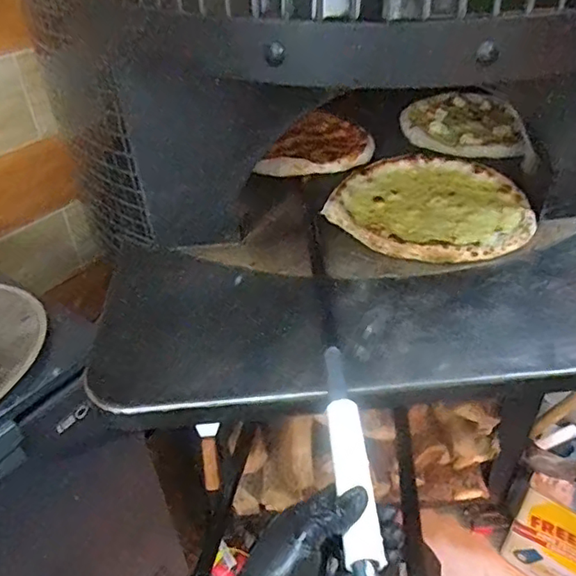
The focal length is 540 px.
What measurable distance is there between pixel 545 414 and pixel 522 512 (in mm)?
285

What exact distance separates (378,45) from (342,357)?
319mm

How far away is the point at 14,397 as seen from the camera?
75.1 cm

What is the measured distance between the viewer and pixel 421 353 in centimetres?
61.6

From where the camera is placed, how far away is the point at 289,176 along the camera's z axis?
3.094 feet

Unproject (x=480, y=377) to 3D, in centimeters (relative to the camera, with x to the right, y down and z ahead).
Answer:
(21.0, 9.8, 59.0)

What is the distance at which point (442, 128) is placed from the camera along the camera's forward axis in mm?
1090

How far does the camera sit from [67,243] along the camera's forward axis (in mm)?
1542

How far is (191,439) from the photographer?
1081 mm

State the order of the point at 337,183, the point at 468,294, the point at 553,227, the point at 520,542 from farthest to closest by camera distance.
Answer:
the point at 520,542 > the point at 337,183 > the point at 553,227 > the point at 468,294

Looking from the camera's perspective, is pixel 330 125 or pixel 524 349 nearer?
pixel 524 349

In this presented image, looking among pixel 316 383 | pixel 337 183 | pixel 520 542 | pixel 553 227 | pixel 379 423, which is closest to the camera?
pixel 316 383

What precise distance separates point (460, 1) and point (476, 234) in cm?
40.4

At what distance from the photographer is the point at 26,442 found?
30.29 inches

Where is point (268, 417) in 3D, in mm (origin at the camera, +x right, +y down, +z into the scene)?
(-44, 285, 1186)

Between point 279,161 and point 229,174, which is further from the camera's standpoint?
point 279,161

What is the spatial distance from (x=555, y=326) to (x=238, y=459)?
0.735m

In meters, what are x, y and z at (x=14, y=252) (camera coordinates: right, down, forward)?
(-0.726, -0.095, 1.435)

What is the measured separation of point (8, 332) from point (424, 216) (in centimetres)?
68.1

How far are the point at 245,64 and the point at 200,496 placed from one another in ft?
2.931

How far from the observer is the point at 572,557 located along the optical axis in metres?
1.313

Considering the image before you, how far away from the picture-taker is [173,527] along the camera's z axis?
113.7 cm

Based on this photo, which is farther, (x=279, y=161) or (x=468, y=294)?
(x=279, y=161)
